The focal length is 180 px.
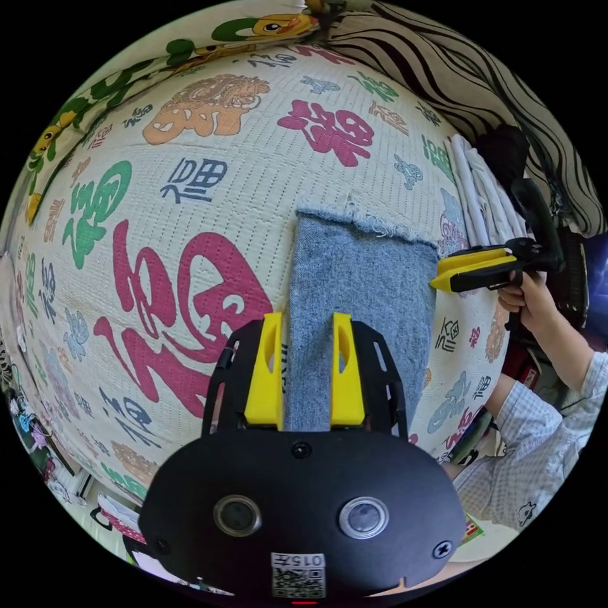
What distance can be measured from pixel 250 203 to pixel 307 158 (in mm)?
88

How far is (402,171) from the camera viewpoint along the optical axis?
0.19 metres

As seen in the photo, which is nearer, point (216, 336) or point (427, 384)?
point (216, 336)

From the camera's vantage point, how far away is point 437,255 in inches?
8.16

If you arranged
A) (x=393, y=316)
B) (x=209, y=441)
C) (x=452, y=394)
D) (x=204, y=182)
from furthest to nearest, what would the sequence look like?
(x=452, y=394)
(x=393, y=316)
(x=204, y=182)
(x=209, y=441)

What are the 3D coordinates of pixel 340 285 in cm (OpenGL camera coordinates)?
(3.4, 2.4, -17.8)

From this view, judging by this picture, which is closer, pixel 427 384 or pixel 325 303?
pixel 325 303

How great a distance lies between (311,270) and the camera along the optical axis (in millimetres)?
167

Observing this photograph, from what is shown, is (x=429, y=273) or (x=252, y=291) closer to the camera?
(x=252, y=291)

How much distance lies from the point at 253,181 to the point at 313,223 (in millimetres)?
78

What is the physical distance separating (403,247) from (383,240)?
32 mm

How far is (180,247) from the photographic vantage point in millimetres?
142

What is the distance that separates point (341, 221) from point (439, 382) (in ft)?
1.02

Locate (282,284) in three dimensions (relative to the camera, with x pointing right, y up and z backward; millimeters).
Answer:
(-24, 25, -170)

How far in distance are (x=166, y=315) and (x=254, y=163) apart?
18.3cm

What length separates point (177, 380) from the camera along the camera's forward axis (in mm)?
156

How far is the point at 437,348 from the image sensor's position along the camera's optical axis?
0.23 metres

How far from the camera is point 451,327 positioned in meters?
0.24

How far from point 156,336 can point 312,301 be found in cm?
17.0

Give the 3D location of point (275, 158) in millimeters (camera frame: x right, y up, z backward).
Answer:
(-33, 165, -150)

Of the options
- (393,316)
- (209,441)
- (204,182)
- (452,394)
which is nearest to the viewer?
(209,441)

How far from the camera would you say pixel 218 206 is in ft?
0.48

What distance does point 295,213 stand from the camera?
16.4 cm
